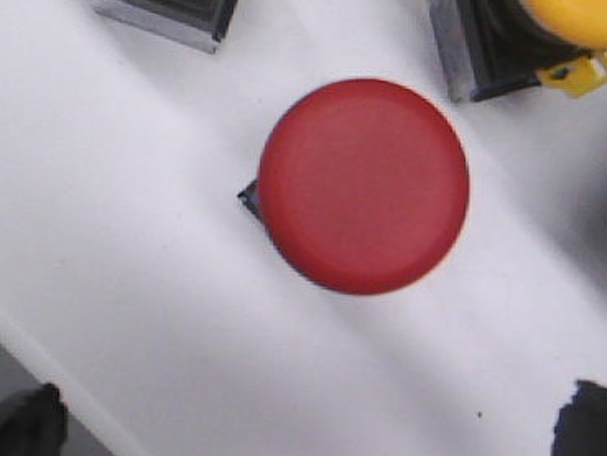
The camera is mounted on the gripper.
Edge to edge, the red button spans 37 mm.
